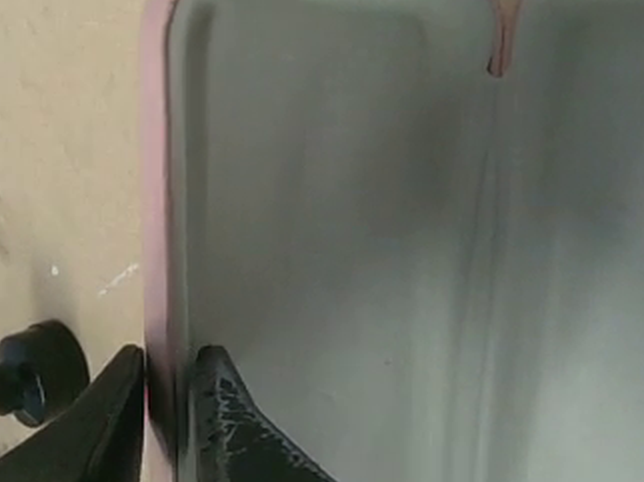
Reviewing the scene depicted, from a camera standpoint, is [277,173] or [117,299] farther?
[117,299]

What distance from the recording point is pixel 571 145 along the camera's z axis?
0.149 meters

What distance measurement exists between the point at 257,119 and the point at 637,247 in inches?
2.79

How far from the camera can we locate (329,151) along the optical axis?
5.63 inches

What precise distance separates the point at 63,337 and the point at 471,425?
192 mm

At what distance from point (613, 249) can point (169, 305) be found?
0.081m

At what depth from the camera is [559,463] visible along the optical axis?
163mm

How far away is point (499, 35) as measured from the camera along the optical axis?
0.155m

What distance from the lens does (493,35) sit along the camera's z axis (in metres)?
0.154

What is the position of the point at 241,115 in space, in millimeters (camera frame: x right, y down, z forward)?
(-14, -21, 131)

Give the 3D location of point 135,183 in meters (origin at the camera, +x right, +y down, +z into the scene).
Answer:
(-0.064, -0.020, 0.260)

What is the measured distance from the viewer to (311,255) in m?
0.147

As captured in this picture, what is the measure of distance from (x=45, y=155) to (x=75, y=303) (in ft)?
0.198

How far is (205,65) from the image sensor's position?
12.4 centimetres

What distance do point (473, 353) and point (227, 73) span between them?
0.080 meters

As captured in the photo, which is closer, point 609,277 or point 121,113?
point 609,277

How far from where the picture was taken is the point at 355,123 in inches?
5.69

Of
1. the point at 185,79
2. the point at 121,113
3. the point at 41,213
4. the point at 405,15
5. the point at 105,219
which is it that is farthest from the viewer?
the point at 41,213

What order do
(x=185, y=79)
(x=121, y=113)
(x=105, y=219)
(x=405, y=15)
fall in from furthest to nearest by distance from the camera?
(x=105, y=219)
(x=121, y=113)
(x=405, y=15)
(x=185, y=79)

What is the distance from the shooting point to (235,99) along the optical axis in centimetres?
13.0

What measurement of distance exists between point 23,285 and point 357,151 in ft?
0.771

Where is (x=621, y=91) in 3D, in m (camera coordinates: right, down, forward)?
(0.051, -0.026, 0.142)

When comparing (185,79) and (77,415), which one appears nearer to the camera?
(77,415)
